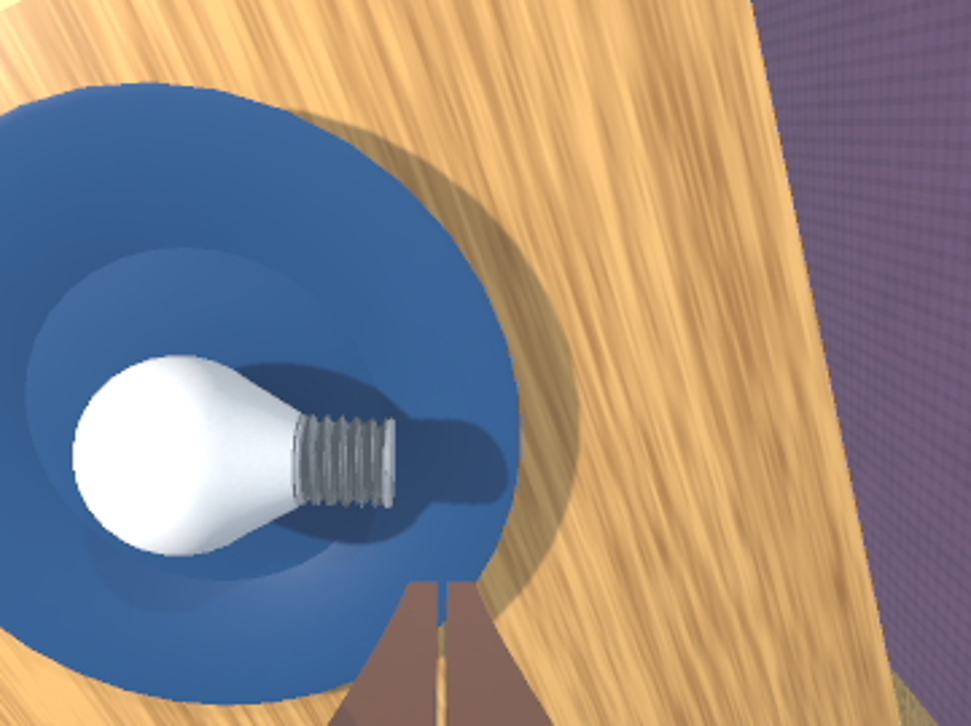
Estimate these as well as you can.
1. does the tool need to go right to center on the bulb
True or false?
False.
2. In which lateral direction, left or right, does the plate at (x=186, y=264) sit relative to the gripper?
Left.
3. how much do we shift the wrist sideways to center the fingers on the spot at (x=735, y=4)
Right by 7.7 centimeters.
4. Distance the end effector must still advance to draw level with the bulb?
About 9.8 centimeters.
